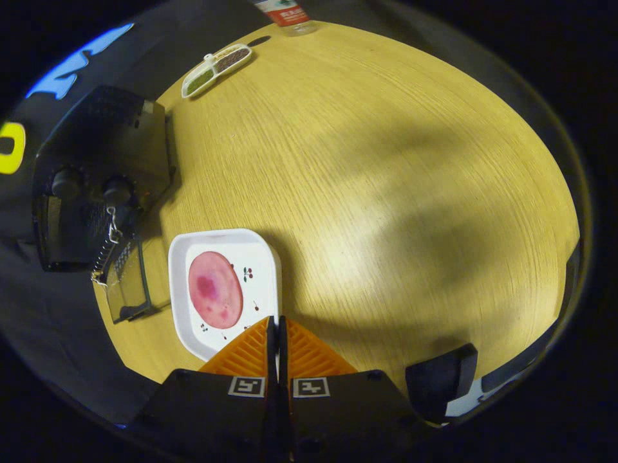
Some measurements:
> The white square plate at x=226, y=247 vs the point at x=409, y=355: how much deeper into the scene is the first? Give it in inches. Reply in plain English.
My estimate is 2.4 inches.
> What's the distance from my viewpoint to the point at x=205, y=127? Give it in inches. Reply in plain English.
I'd say 8.9 inches.
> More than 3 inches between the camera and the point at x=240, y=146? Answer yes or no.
yes
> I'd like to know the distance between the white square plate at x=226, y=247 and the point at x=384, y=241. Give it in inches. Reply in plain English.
About 5.2 inches, straight-line.
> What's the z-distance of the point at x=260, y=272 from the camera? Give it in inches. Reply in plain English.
Close to 6.3 inches.
